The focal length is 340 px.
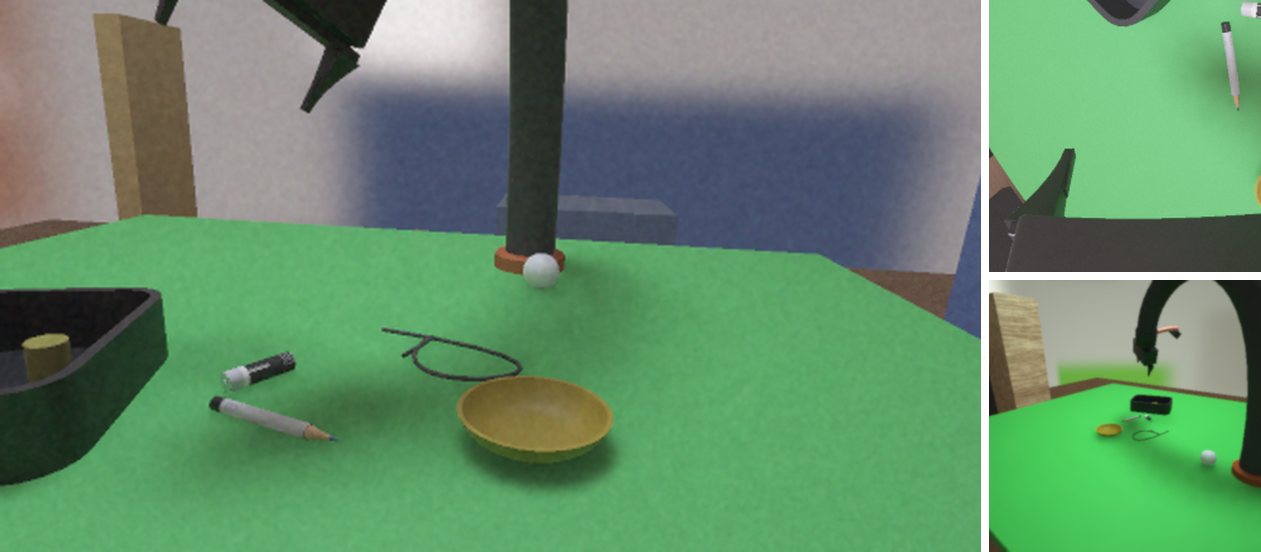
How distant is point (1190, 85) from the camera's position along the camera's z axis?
35.8 centimetres

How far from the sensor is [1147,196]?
48.9 centimetres

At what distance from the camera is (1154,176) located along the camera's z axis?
18.10 inches

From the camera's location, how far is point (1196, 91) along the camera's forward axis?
359 millimetres

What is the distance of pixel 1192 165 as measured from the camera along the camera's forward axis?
1.365ft

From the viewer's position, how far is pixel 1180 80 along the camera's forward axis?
361 millimetres

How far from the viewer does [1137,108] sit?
413mm
